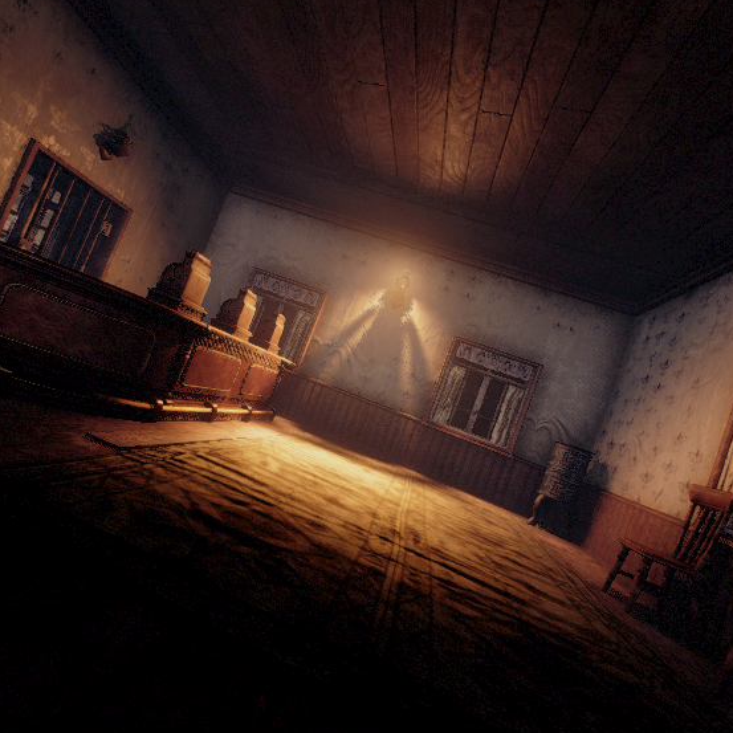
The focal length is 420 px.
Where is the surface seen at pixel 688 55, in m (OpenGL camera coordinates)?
(2.27, 2.20, -3.06)

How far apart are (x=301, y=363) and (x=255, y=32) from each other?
489 cm

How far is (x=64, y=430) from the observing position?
2.65 metres

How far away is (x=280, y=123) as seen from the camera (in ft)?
19.0

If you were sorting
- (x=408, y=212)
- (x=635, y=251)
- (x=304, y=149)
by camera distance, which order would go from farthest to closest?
(x=408, y=212)
(x=304, y=149)
(x=635, y=251)

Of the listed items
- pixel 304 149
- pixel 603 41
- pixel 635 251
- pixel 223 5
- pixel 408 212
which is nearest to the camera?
pixel 603 41

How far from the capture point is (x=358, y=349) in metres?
7.76

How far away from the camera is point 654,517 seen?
4649mm

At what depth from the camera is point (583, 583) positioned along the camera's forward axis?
3.85 metres

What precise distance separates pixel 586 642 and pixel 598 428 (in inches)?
208

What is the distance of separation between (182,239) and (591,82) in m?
6.65

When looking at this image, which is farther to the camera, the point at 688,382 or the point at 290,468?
the point at 688,382

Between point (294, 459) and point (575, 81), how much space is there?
4171 millimetres

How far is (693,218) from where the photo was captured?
4665 millimetres

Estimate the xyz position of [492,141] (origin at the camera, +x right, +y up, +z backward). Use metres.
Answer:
(1.35, 2.43, -4.62)

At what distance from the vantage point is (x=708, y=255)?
5205 millimetres

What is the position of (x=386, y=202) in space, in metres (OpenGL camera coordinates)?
(0.31, 2.66, -6.89)

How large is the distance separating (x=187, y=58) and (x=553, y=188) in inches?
184

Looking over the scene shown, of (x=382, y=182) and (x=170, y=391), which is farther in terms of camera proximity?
(x=382, y=182)

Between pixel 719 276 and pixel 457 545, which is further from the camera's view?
pixel 719 276

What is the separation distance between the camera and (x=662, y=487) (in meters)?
4.78

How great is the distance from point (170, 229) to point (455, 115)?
518 cm

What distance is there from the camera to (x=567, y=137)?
4.19 m
